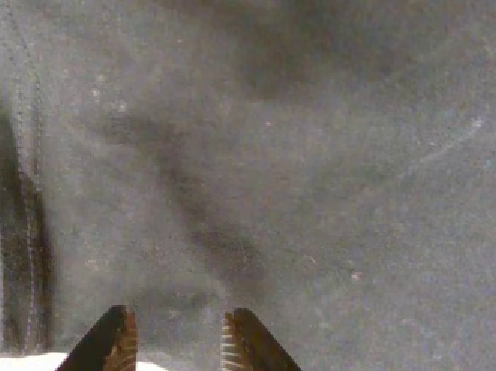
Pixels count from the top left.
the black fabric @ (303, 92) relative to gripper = 3.7 cm right, then 2.8 cm up, then 6.9 cm forward
